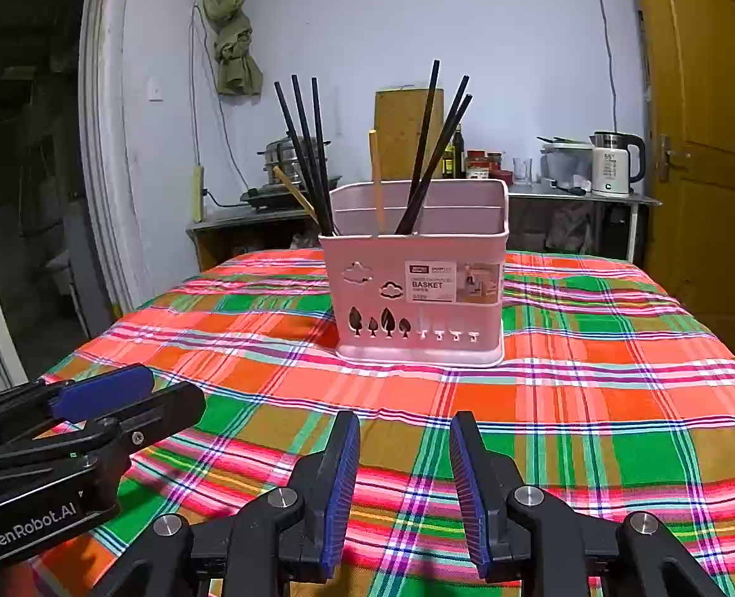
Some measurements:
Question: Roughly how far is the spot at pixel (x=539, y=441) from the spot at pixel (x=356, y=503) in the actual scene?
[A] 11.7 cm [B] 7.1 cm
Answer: A

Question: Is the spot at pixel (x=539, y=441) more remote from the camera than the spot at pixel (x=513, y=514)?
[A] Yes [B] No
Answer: A

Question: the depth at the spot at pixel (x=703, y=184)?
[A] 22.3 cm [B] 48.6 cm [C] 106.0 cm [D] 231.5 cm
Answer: C

